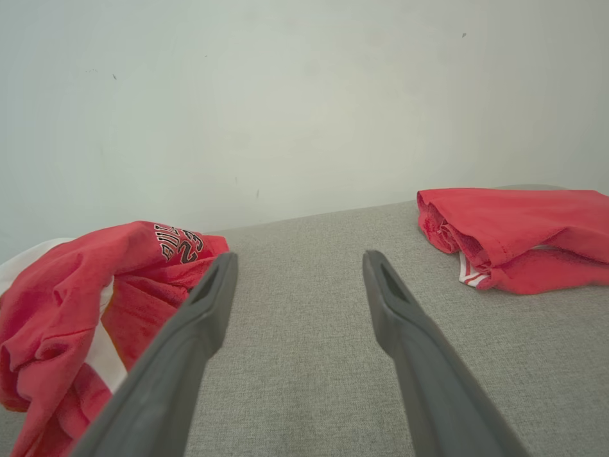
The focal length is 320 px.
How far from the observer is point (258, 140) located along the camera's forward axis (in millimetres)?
571

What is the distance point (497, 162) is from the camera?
561 millimetres

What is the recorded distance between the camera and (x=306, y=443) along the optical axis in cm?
16.6

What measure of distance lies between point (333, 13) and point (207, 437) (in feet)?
1.824

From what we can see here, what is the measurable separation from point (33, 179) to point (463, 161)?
0.824 m

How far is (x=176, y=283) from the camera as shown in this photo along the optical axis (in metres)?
0.270

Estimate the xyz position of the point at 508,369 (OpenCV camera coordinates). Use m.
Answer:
(0.128, 0.088, 0.183)

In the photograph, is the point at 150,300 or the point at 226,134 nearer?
the point at 150,300

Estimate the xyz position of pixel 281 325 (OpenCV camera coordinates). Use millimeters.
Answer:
(-18, 78, 247)

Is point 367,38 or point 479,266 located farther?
point 367,38

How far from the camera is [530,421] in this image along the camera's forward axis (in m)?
0.155

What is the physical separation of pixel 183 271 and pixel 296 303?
10.3cm

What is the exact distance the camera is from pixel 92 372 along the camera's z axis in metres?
0.178

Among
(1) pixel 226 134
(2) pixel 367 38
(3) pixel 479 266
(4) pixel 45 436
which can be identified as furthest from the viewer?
(1) pixel 226 134

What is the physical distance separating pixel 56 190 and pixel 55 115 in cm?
14.7

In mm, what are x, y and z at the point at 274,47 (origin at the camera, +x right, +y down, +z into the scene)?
(-45, -284, 512)

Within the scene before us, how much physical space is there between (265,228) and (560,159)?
0.544 m

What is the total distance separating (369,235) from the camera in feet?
1.165

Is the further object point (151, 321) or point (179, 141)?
point (179, 141)

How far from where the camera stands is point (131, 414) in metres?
0.054

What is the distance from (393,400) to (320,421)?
0.148 ft

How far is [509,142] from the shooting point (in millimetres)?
547

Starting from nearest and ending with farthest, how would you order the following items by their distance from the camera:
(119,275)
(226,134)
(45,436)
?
(45,436)
(119,275)
(226,134)
